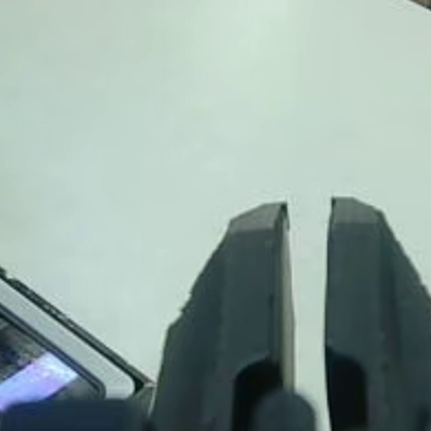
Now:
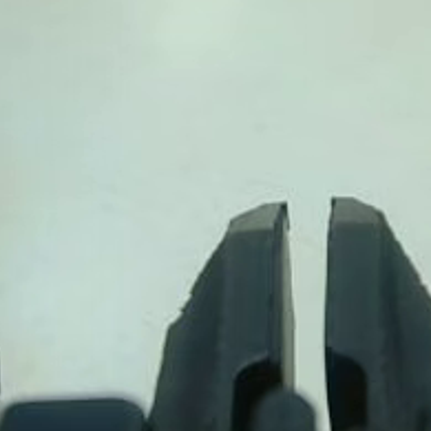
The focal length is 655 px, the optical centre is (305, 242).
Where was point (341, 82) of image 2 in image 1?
[420, 137]
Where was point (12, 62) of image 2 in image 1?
[129, 115]
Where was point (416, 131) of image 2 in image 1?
out of view
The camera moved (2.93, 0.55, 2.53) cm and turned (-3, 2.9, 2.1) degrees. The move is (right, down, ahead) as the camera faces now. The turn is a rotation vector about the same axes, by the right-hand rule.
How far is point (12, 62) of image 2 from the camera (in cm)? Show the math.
Match in image 1: (129, 115)
Lens distortion: small
With the camera's turn undone = (129, 115) rotated by (3, -2.9, -2.1) degrees = (85, 84)
Disparity in x = 85 - 12 = 73 px
Pixels from centre = 85 - 305 = -220 px
Depth = (focal length * move right - pixels from centre * move ahead) / disparity = (655 * 2.93 - (-220) * 2.53) / 73 = (1919.15 - (-556.6)) / 73 = 2475.75 / 73 = 33.9 cm
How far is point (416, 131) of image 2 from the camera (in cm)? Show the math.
Match in image 1: out of view, so can't triangulate
Depth ~ 40.3 cm
